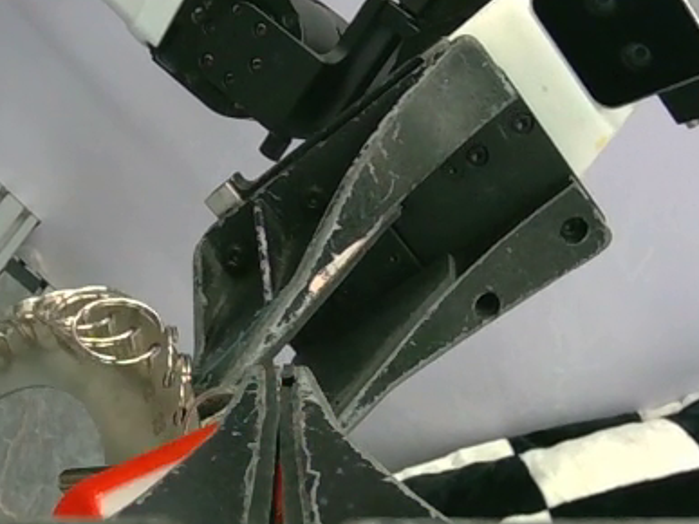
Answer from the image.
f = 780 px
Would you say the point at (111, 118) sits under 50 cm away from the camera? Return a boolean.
false
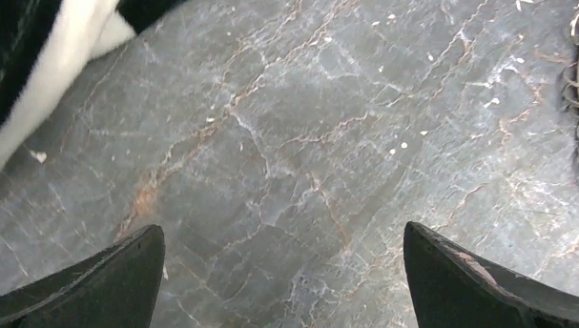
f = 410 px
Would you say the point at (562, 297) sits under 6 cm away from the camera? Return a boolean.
false
